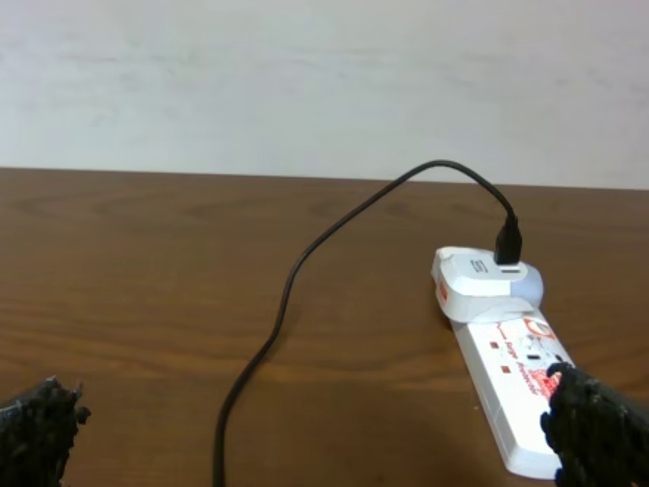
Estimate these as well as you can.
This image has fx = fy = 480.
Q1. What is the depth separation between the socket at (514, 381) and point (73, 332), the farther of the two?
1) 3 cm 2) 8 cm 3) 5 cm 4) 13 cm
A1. 3

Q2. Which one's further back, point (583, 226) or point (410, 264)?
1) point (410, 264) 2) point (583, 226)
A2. 2

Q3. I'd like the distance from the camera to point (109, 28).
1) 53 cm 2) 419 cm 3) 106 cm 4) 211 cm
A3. 1

